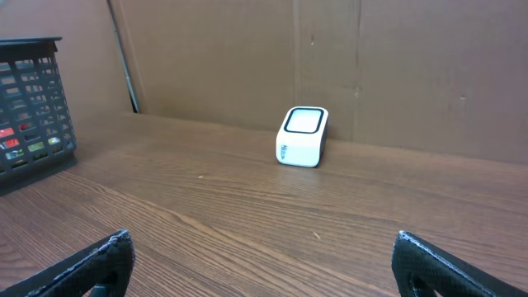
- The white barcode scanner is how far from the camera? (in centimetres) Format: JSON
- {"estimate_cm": 52.2}
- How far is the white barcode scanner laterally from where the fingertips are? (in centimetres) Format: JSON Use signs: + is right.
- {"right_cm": 7.5}
